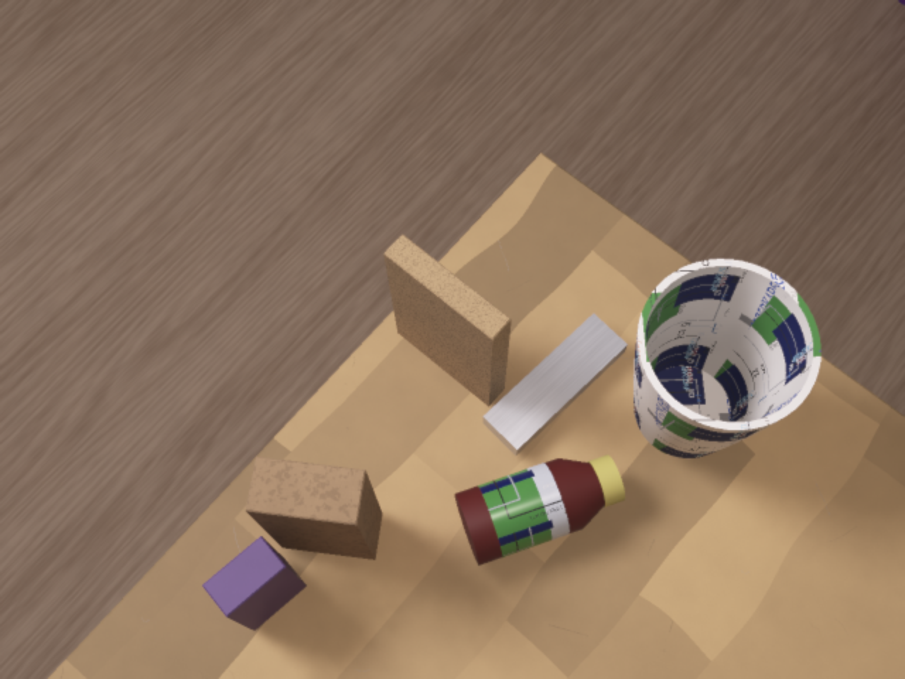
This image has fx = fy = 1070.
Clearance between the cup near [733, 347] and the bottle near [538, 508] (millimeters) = 29
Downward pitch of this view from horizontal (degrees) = 70
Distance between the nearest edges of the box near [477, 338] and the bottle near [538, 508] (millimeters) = 52
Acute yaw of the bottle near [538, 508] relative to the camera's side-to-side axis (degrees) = 19
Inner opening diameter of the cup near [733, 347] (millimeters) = 91
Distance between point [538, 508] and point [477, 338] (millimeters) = 112
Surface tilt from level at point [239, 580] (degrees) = 0
